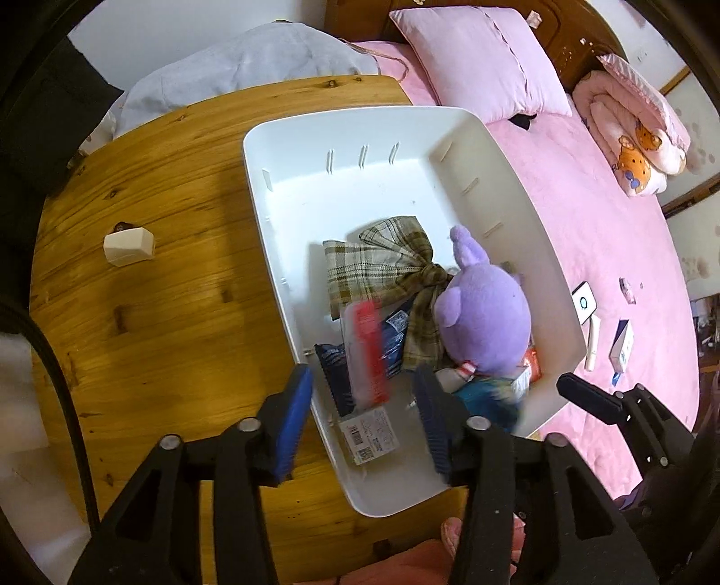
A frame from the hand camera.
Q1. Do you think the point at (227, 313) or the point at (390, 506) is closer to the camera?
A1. the point at (390, 506)

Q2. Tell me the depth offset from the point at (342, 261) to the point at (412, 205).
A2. approximately 5.3 cm

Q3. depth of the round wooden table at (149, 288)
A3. approximately 22.4 cm

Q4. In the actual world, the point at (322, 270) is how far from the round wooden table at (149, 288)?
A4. approximately 18.3 cm

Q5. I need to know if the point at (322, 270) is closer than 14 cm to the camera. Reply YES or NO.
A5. NO

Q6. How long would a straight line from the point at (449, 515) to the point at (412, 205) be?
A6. approximately 33.5 cm

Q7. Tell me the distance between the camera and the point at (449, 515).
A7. approximately 21.5 cm

